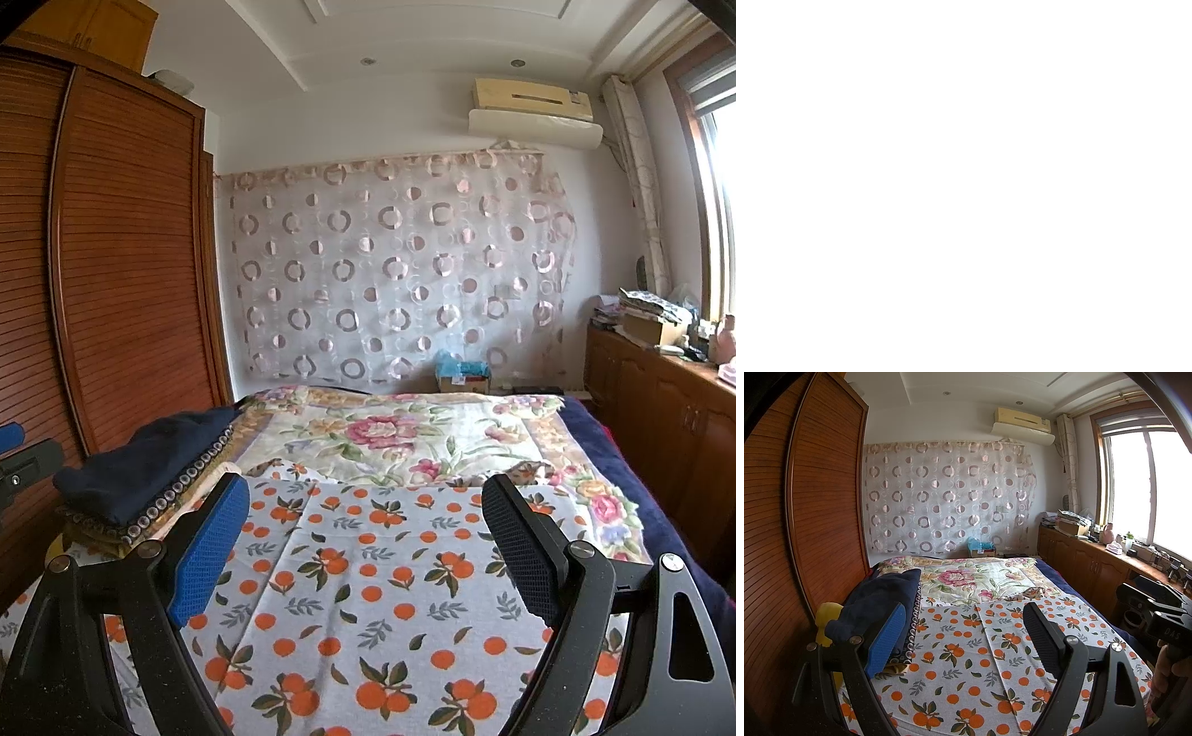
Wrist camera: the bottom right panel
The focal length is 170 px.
Report the point-to-point distance between the orange-print cloth at (x=968, y=666) and pixel (x=1003, y=633). Answer in cm.
Answer: 13.0
Say the depth of pixel (x=920, y=643). Answer in cm.
Answer: 35.2
Work out how much farther pixel (x=924, y=644) lies from the camera than pixel (x=952, y=668) does. Answer in cm.
Answer: 5.5
What's the camera depth reading for the orange-print cloth at (x=968, y=666) in cm?
Answer: 29.7
Pixel (x=1048, y=476) and pixel (x=1018, y=574): which of them is farther from the lens?
Answer: pixel (x=1048, y=476)
Tell me the distance from the camera to pixel (x=1003, y=633). Answer in cm.
Answer: 38.8
In this photo, does pixel (x=1060, y=523) lie less than 70 centimeters from the point the shot was taken from? Answer yes or no.
Answer: No.
